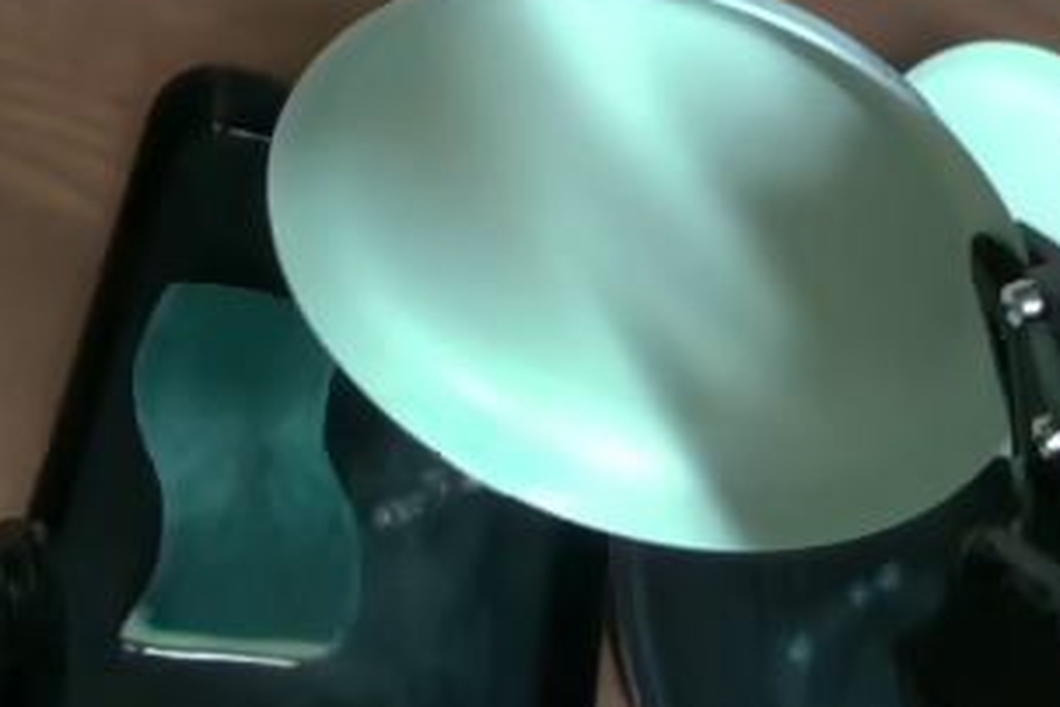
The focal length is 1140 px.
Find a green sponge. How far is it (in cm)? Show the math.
Location: (236, 484)
Endpoints: (240, 658), (255, 291)
Apparent size = √((255 - 240)² + (658 - 291)²) = 367 px
Physical size ≈ 12.3 cm
Distance = focal length × physical size / apparent size = 1140 × 12.3 / 367 = 38.2 cm
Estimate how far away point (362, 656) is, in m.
0.380
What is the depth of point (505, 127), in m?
0.269
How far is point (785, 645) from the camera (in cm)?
42.7
